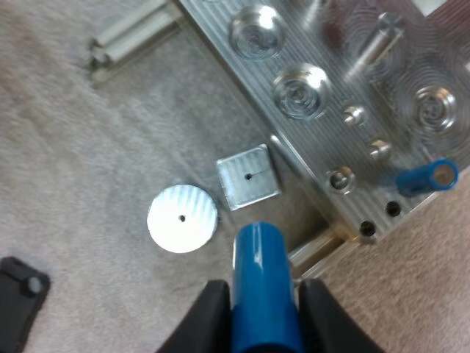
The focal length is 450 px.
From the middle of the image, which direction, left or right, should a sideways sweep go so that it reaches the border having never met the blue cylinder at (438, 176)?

left

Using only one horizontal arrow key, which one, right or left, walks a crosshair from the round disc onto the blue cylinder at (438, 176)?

right

